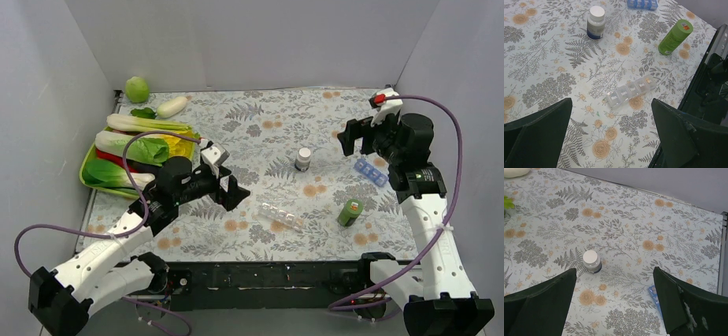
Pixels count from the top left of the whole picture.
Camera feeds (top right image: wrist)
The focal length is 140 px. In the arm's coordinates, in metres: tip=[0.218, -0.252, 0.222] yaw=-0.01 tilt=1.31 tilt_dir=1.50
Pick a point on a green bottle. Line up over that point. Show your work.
Green bottle: at (675, 36)
Going straight down, the gripper lands at: (595, 127)
Offset right in the picture ~ 0.201 m
Offset up in the picture ~ 0.237 m
Picture right, in the arm's axes = (cos(yaw), sin(yaw)) = (cos(-0.01), sin(-0.01)) = (1.000, -0.010)
Picture up, in the arm's axes = (-sin(yaw), cos(yaw)) = (0.010, 1.000)
Move = offset right * picture right + offset up * picture up = 0.201 * (1.000, -0.010) + 0.237 * (0.010, 1.000) = (0.203, 0.235) m
Goal = tip + move = (0.218, -0.252) + (0.203, 0.235) = (0.421, -0.017) m
Distance to move = sqrt(0.203**2 + 0.235**2) = 0.311 m
Lined up before moving (within 0.02 m)? 0.311 >= 0.02, so no
